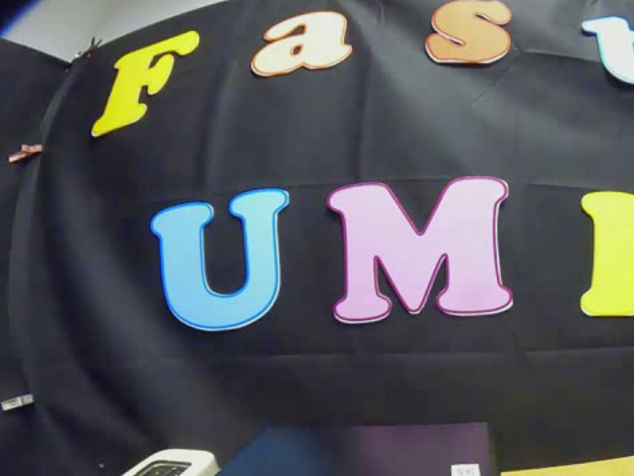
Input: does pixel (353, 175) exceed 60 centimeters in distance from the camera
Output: Yep
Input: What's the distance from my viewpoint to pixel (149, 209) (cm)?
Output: 103.5 centimeters
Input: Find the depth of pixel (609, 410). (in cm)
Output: 73.4 centimeters
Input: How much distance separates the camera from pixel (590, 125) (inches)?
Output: 34.5 inches
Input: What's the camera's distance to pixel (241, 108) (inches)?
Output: 40.7 inches
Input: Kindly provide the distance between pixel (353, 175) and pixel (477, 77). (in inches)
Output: 15.5 inches
